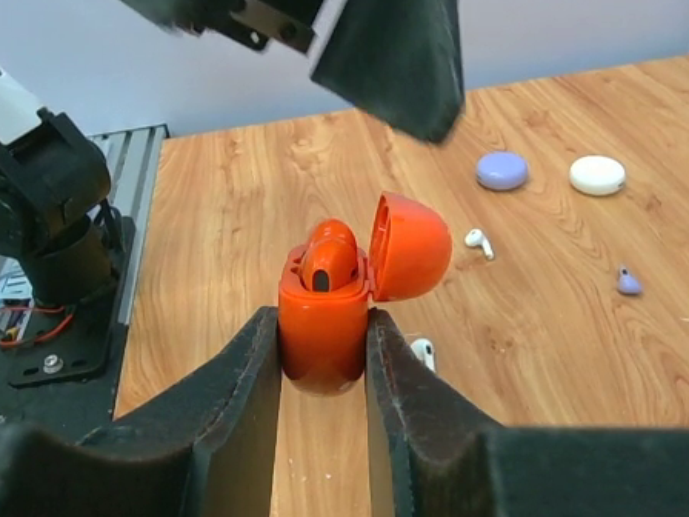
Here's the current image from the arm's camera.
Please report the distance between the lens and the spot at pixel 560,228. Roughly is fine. Around 52 centimetres
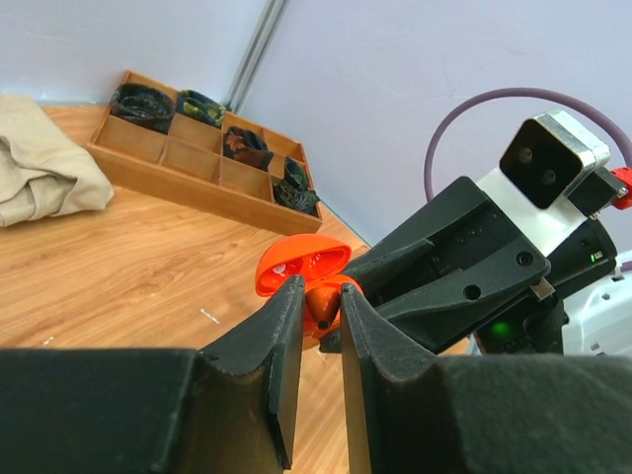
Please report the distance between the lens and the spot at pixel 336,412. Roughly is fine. Around 44 centimetres
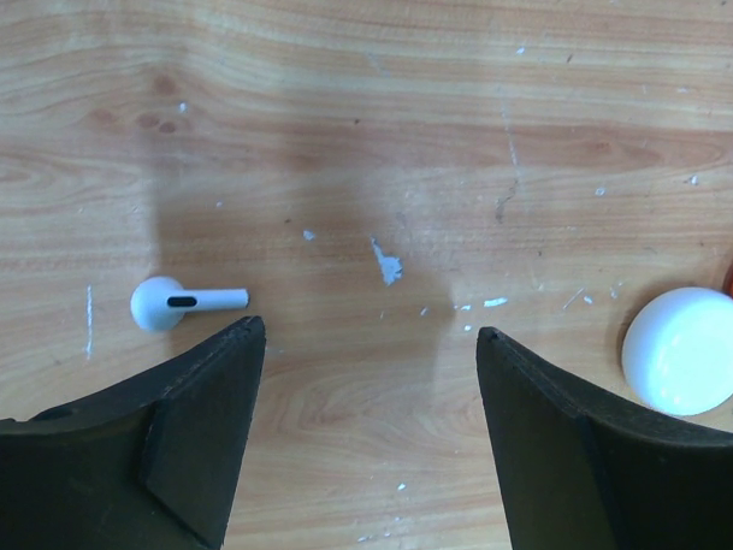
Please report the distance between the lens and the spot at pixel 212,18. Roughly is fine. Around 13 centimetres
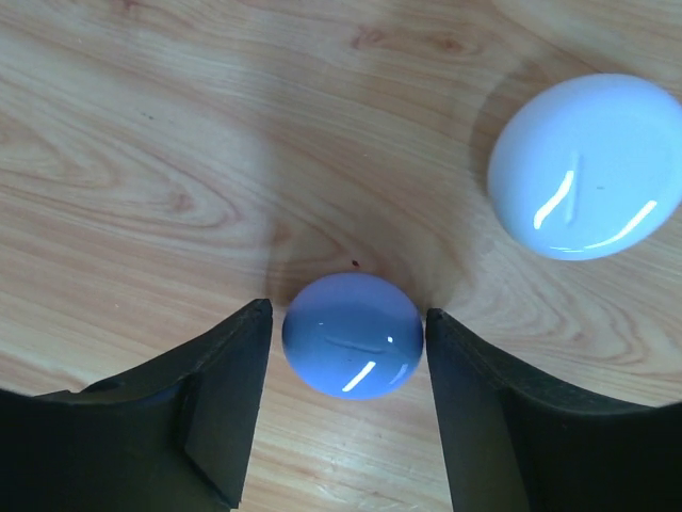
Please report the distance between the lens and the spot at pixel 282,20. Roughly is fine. Around 11 centimetres
